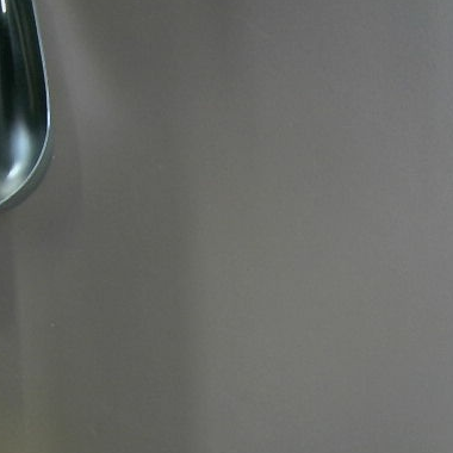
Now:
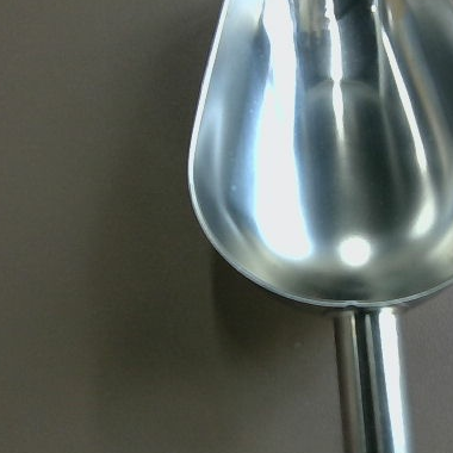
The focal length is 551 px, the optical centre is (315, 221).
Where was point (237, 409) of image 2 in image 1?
out of view
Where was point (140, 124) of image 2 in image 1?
out of view
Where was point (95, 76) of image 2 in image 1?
out of view
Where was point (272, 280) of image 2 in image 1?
out of view
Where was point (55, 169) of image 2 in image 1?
out of view
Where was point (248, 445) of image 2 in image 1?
out of view
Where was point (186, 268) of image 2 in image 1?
out of view
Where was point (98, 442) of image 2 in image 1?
out of view
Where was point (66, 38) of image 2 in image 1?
out of view
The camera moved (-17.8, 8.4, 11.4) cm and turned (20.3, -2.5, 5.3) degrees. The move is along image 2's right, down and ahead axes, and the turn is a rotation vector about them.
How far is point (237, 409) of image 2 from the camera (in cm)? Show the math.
Same point in image 1: out of view, so can't triangulate
Depth ~ 18.9 cm
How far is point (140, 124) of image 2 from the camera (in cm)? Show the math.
Same point in image 1: out of view, so can't triangulate
Depth ~ 21.4 cm
